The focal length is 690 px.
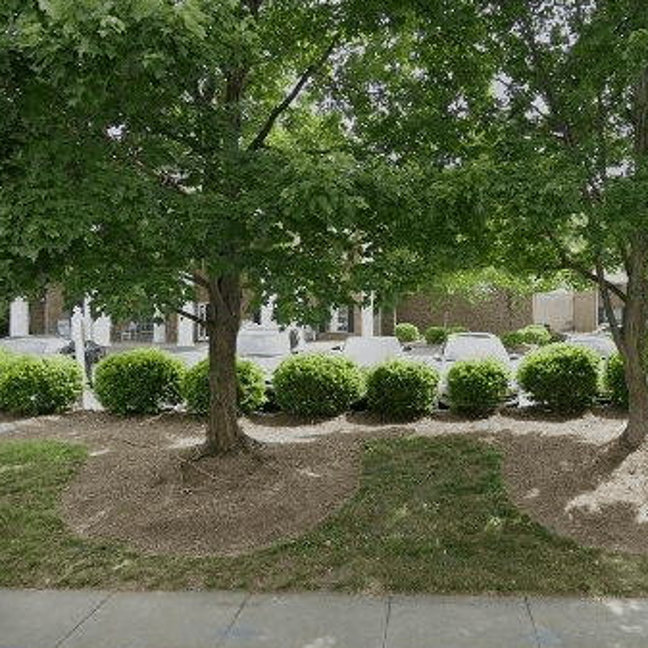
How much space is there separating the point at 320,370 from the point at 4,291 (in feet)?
17.0

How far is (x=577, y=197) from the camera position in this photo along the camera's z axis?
19.5 feet

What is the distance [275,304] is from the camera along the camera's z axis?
666 centimetres

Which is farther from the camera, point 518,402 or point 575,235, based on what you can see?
point 518,402

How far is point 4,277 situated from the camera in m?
6.54

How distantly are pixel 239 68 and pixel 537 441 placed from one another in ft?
19.9

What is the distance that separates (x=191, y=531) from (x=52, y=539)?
1.35 meters

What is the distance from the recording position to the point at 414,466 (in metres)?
8.60

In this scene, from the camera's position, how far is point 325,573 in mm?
6382

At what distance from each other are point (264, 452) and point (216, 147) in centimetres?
414

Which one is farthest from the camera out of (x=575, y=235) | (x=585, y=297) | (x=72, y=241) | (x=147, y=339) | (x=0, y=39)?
(x=585, y=297)

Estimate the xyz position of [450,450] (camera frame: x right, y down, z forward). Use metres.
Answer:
(1.71, 1.69, 8.97)

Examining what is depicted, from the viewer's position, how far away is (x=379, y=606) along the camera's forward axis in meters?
5.74

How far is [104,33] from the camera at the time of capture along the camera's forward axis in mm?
4725

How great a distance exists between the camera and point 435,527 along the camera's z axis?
7.10m

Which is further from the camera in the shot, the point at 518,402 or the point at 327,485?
the point at 518,402

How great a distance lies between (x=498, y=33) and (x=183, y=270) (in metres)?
4.17

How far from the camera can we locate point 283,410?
11.8 metres

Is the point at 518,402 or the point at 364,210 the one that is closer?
the point at 364,210

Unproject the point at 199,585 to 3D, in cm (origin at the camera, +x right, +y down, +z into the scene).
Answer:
(-107, 233, 633)

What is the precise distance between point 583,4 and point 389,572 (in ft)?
20.2

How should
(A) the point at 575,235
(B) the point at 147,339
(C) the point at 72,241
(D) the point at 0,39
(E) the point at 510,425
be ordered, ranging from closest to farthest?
(D) the point at 0,39, (C) the point at 72,241, (A) the point at 575,235, (E) the point at 510,425, (B) the point at 147,339

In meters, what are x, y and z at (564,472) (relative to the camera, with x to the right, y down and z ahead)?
(3.01, 1.85, 8.22)
